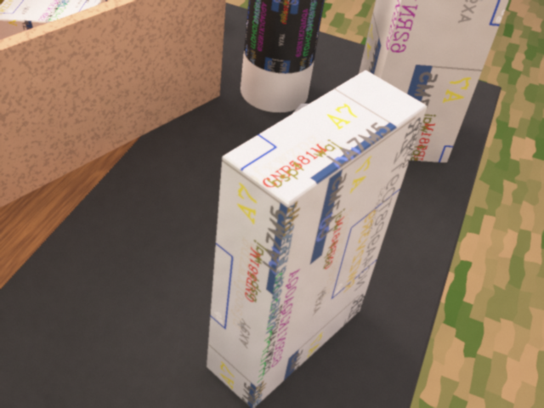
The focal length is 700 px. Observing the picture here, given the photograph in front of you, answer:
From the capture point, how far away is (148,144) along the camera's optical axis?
1.818ft

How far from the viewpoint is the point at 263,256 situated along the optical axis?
315 millimetres

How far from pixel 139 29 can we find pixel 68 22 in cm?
5.9

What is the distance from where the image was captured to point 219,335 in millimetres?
386

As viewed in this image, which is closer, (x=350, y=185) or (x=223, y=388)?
(x=350, y=185)

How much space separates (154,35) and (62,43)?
0.255 ft

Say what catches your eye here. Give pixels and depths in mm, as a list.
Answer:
- box (304, 229): 311 mm

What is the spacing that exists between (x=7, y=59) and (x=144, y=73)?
0.386 feet

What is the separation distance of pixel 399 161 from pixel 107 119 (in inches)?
9.94

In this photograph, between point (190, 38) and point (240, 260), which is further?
point (190, 38)

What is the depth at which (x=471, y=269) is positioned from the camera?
4.995ft

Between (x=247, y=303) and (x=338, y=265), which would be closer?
(x=247, y=303)

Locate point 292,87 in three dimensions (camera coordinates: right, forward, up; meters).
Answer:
(0.017, 0.586, 0.097)

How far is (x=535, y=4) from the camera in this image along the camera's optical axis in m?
2.414

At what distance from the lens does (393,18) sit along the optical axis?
48.9 cm

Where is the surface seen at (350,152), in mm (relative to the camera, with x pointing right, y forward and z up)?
(35, 309, 23)

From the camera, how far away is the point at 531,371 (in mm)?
1352

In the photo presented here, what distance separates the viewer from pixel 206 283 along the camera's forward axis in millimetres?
463
